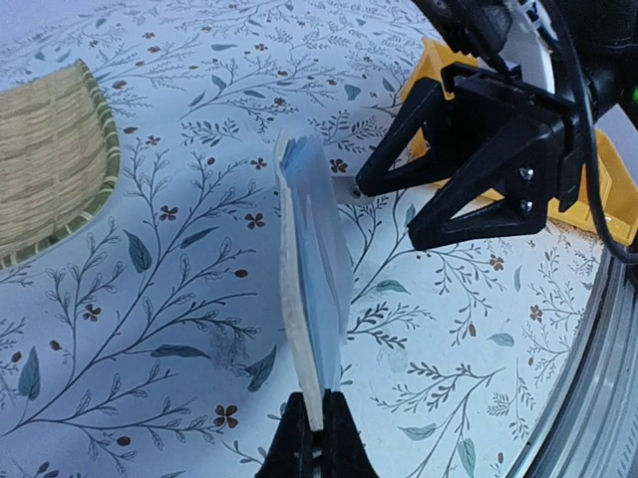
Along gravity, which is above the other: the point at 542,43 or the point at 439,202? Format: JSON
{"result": "point at 542,43"}
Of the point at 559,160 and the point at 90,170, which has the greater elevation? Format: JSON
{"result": "point at 559,160"}
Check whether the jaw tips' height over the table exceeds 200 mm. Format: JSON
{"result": false}
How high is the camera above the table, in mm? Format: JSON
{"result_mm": 204}
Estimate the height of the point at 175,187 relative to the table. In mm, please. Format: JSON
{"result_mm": 0}
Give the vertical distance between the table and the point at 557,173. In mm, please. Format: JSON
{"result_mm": 137}
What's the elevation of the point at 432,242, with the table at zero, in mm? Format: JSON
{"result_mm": 90}
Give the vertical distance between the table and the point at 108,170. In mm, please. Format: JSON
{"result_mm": 34}
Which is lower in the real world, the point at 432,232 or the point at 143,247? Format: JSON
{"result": "point at 143,247"}
